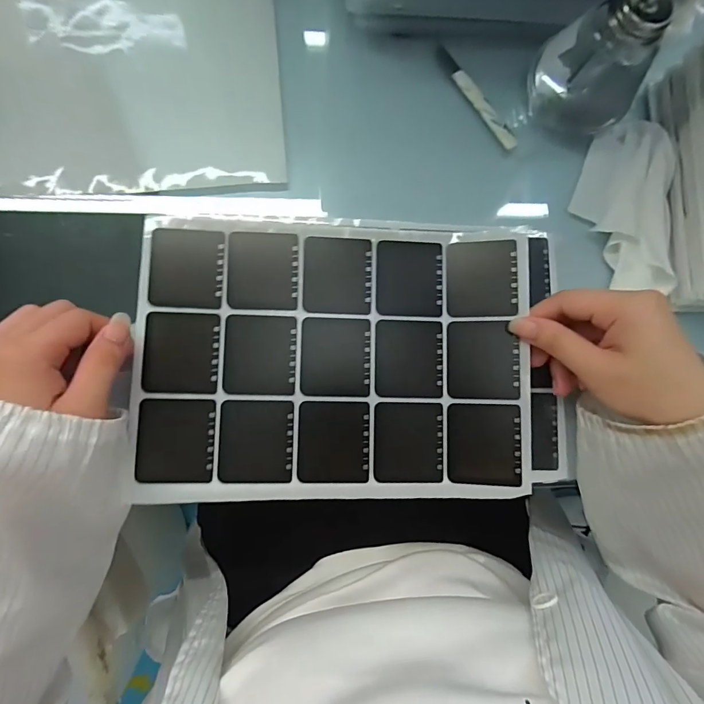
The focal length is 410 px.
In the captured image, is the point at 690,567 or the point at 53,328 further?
the point at 690,567

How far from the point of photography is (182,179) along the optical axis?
300mm

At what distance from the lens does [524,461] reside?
0.280 m

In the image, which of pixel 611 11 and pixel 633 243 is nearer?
pixel 611 11

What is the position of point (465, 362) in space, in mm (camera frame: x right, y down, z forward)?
(81, 7, 295)

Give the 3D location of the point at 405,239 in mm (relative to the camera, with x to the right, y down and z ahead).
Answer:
(39, -83, 304)

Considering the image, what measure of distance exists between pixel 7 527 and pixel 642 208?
459 mm

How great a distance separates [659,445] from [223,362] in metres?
0.273

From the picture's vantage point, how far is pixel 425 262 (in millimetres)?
304

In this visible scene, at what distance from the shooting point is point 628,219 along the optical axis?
1.038 feet

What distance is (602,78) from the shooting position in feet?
1.000

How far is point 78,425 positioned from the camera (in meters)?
0.222

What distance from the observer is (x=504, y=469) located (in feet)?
0.927

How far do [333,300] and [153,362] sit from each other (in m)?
0.130

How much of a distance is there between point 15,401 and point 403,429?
22.7 cm

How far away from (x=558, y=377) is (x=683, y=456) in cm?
8.3

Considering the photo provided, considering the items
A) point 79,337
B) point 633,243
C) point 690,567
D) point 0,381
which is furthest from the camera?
point 633,243

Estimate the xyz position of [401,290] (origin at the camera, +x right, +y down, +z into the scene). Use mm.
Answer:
(36, -45, 301)

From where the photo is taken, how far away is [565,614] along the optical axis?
0.247m

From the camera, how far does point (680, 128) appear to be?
320 millimetres

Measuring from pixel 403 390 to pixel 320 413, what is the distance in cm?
6.1

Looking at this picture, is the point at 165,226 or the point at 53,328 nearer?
the point at 53,328

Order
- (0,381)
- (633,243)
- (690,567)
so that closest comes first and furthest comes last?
1. (0,381)
2. (690,567)
3. (633,243)
